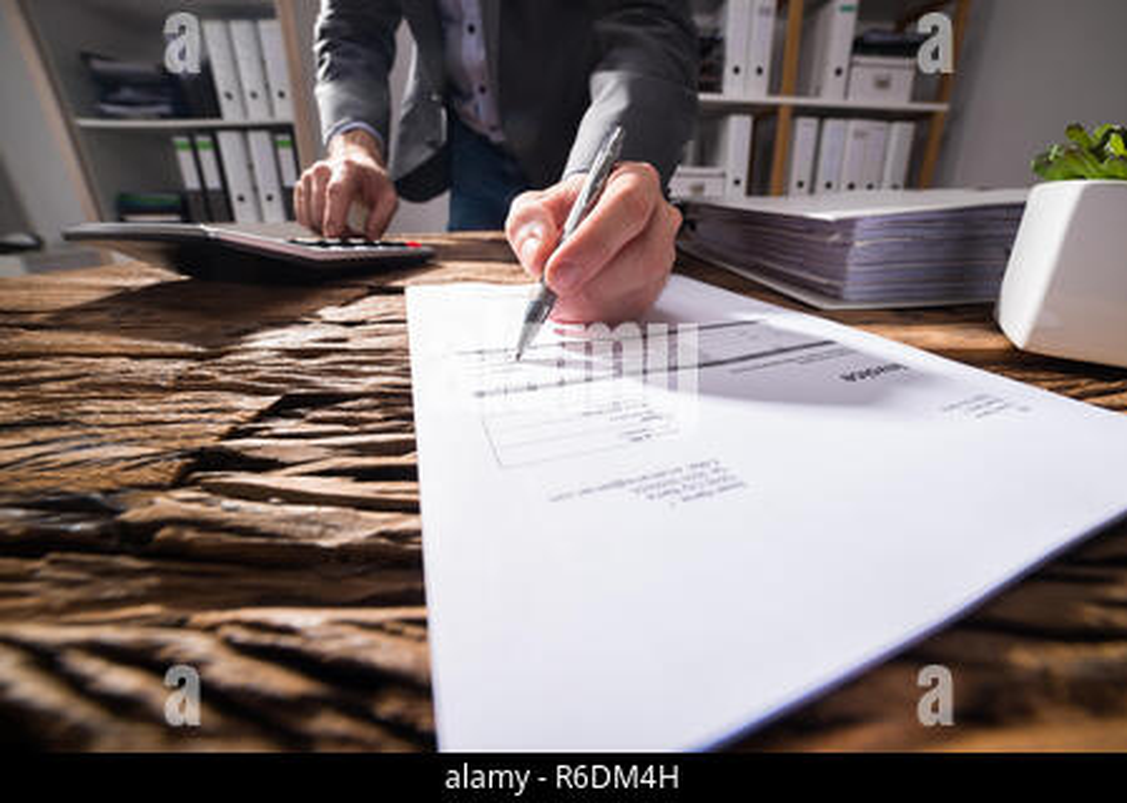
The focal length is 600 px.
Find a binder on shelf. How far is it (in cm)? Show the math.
Location: (277, 69)
Edges: (267, 21), (284, 119)
Apparent span = sqrt((284 - 267)**2 + (119 - 21)**2) = 99 px
Real span ~ 26.0 cm
Depth = focal length * real span / apparent span = 600 * 26.0 / 99 = 157.6 cm
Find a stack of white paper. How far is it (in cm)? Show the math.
Location: (864, 244)
Edges: (683, 242), (1010, 247)
Apparent span = sqrt((1010 - 683)**2 + (247 - 242)**2) = 327 px
Real span ~ 26.6 cm
Depth = focal length * real span / apparent span = 600 * 26.6 / 327 = 48.8 cm
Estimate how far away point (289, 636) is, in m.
0.19
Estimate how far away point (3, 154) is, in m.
1.82
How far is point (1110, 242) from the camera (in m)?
0.33
